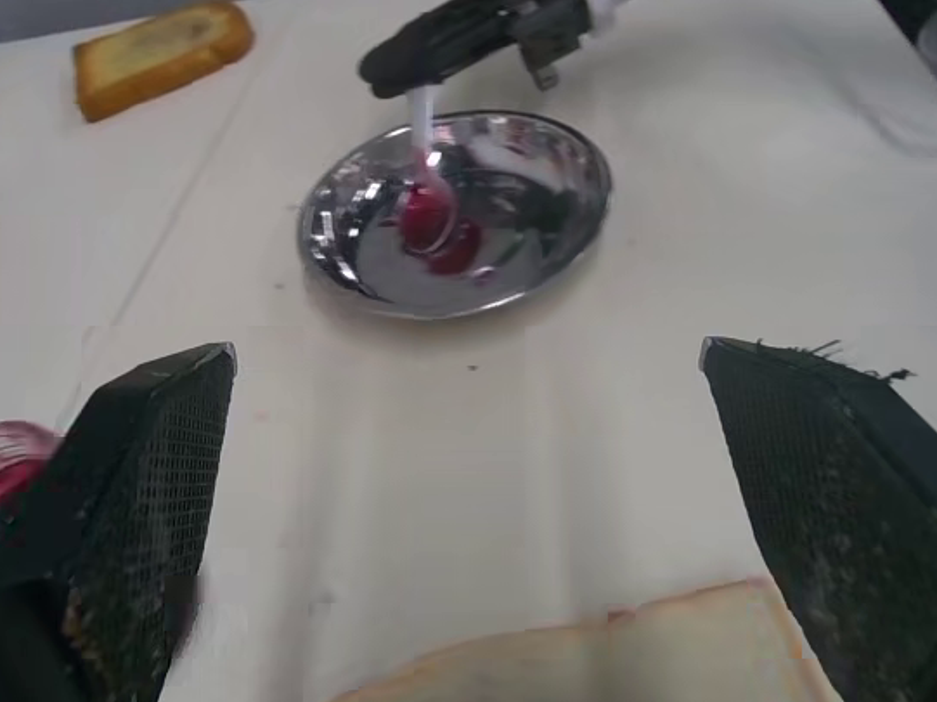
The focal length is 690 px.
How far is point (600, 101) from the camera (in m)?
0.37
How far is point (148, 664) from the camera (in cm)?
7.0
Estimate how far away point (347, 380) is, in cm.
28.0
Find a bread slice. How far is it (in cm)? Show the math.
Position in the image: (142, 63)
Edges: (77, 87), (246, 19)
Size in pixels = √((246 - 77)² + (87 - 19)²) = 182 px
Physical size ≈ 14.0 cm
Distance = focal length × physical size / size in pixels = 690 × 14.0 / 182 = 53.1 cm
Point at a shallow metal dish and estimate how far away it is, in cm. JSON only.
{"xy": [527, 175], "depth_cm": 32.3}
